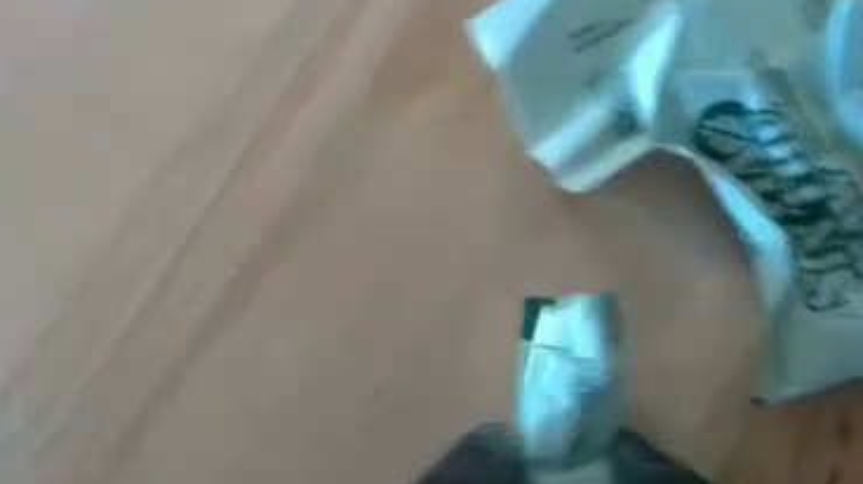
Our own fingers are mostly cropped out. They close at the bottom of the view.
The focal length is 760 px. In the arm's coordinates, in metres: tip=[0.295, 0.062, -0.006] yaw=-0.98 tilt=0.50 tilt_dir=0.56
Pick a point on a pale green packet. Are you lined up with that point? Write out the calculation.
Pale green packet: at (725, 81)
Going straight down, the gripper lands at: (562, 469)
Gap right in the picture ≈ 0.021 m
Gap up in the picture ≈ 0.052 m
Picture right, in the arm's axes = (cos(yaw), sin(yaw)) = (cos(-0.98), sin(-0.98)) = (0.557, -0.830)
Picture up, in the arm's axes = (-sin(yaw), cos(yaw)) = (0.830, 0.557)
Move = gap right × picture right + gap up × picture up = 0.021 × (0.557, -0.830) + 0.052 × (0.830, 0.557) = (0.055, 0.012) m
Goal = tip + move = (0.295, 0.062) + (0.055, 0.012) = (0.350, 0.074) m
Length of the move = √(0.055² + 0.012²) = 0.056 m
Lined up (within 0.02 m)? 0.056 ≥ 0.02, so no
